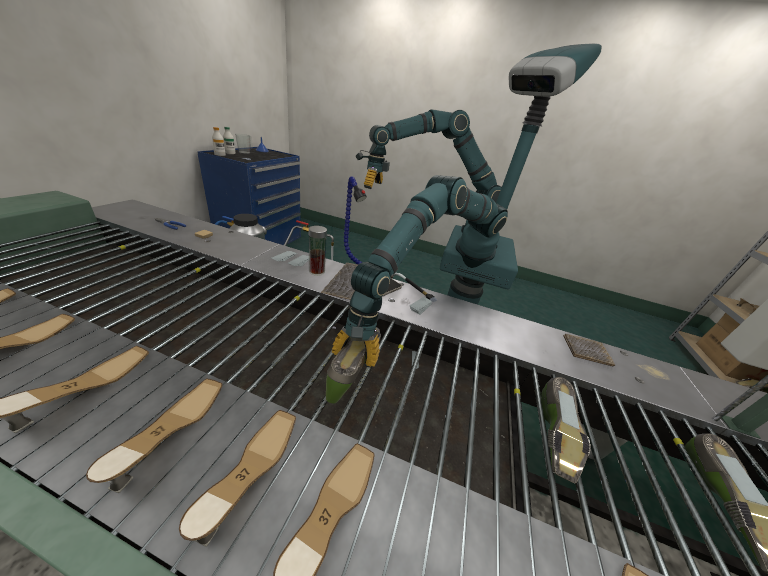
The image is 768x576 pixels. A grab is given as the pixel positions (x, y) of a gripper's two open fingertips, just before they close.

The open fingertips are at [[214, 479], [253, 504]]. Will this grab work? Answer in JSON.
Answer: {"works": true}

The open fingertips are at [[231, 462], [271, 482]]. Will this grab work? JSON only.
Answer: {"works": true}

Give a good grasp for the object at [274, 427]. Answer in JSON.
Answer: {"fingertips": [[226, 469], [269, 486]]}

